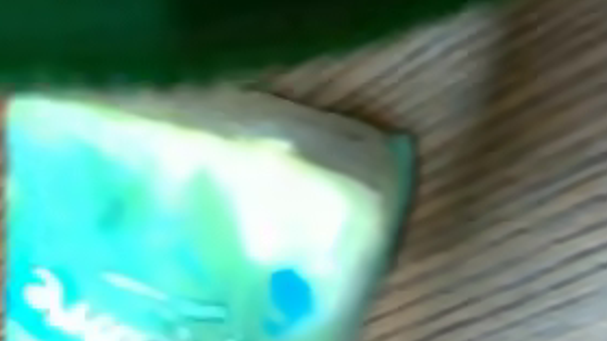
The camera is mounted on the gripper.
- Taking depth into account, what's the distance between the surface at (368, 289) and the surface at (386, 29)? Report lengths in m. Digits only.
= 0.036
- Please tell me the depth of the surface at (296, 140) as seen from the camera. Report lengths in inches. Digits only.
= 3.6
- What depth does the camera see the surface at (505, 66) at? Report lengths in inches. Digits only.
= 3.9
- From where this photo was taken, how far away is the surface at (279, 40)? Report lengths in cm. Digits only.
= 10.4
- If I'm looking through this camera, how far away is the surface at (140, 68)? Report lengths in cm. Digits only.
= 10.9
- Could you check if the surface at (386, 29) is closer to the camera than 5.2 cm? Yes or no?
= no
